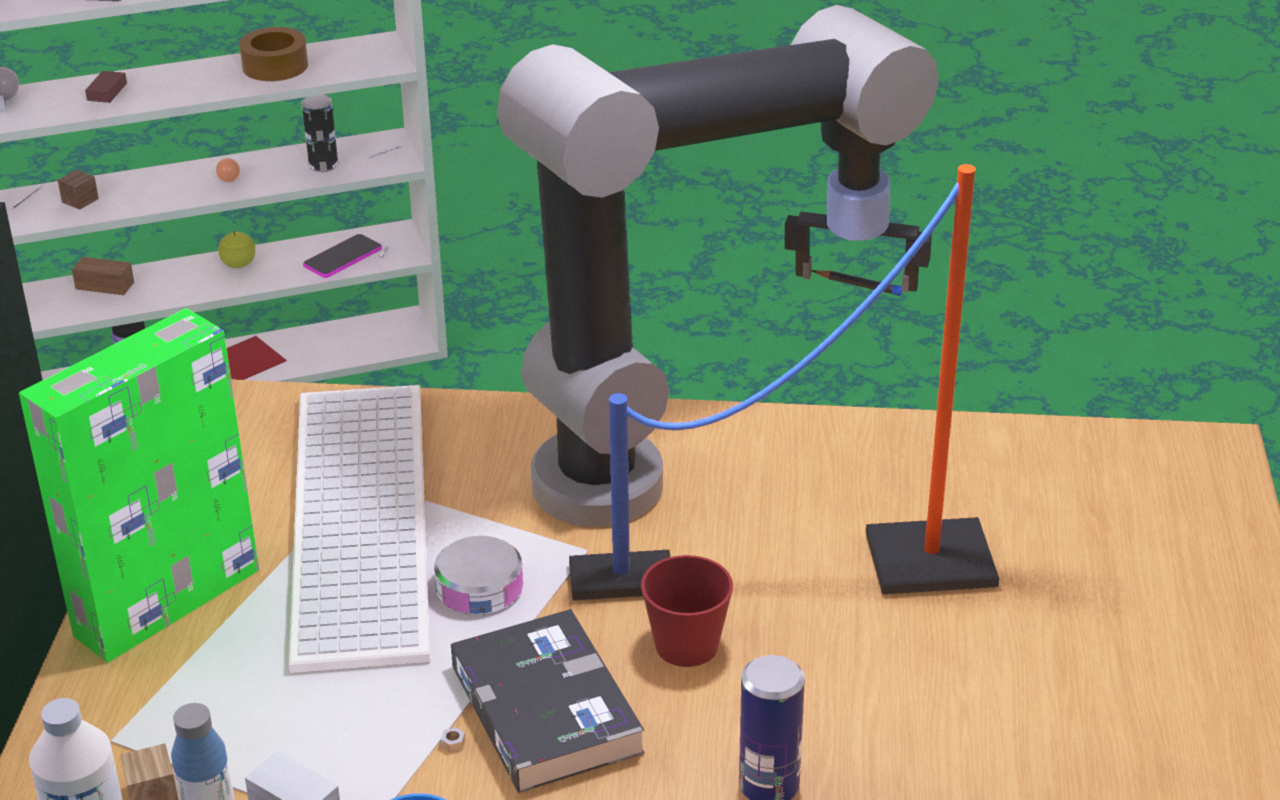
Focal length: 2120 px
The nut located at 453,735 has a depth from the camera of 1.89 m.
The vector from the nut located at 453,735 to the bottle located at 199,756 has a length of 0.25 m.
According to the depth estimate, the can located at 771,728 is 1.77 m from the camera.
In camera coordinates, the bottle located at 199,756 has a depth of 1.74 m.
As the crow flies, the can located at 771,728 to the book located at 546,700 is 0.23 m.
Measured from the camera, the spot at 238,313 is 4.18 m away.
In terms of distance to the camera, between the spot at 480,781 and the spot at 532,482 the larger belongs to the spot at 532,482.
